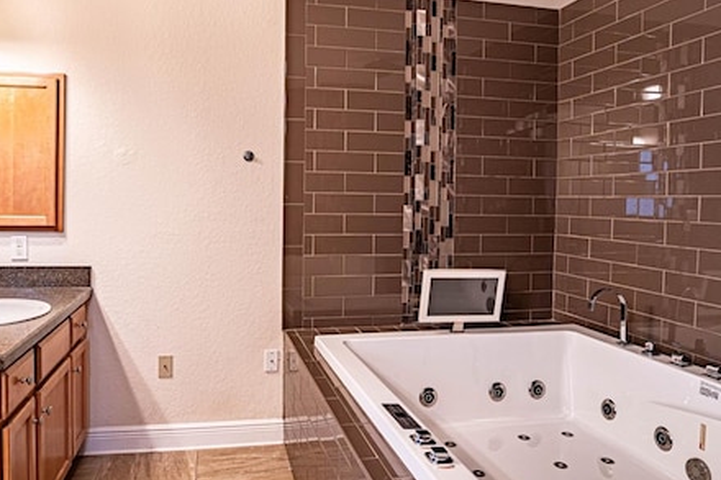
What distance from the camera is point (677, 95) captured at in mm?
2255

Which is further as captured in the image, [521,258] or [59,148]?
[521,258]

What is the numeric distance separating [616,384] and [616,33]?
5.43ft

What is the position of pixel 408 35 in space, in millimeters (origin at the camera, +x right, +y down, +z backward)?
(257, -1124, -2768)

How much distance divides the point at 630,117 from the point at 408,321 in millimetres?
1485

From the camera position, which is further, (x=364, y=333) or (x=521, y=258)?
(x=521, y=258)

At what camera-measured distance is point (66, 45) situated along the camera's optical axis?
2.32 meters

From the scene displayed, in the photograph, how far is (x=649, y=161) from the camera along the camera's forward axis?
2405 mm

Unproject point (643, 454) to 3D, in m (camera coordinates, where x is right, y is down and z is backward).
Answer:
(1.12, 0.85, -2.20)

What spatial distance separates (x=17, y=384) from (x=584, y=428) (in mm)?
2332

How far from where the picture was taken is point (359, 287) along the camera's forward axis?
280cm

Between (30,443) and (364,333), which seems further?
(364,333)

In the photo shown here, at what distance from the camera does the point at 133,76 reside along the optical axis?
242cm

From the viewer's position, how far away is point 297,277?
2.71 meters

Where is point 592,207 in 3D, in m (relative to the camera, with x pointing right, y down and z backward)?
(1.20, -0.18, -2.78)

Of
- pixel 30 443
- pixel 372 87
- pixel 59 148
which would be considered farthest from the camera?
pixel 372 87

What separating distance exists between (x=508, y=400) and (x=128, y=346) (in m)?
1.89

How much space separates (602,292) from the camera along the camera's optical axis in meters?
2.70

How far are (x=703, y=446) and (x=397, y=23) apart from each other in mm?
2296

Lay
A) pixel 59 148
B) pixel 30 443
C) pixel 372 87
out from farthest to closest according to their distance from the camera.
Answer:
pixel 372 87 → pixel 59 148 → pixel 30 443

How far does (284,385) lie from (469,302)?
107cm

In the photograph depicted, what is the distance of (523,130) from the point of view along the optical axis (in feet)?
9.79

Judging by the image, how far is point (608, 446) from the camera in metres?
2.32
